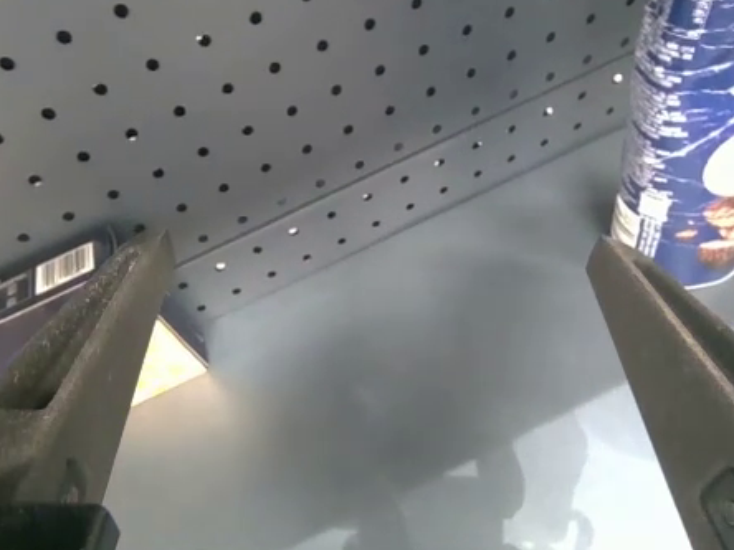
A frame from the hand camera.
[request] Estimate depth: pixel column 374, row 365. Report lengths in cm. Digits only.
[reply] 30.7
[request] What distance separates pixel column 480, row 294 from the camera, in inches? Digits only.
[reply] 12.7
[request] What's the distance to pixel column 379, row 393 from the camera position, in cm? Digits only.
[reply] 29.6
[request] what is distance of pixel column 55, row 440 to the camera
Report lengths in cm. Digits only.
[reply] 7.3
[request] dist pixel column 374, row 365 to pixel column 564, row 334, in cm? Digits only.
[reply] 10.4
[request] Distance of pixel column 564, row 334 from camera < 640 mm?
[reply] Yes
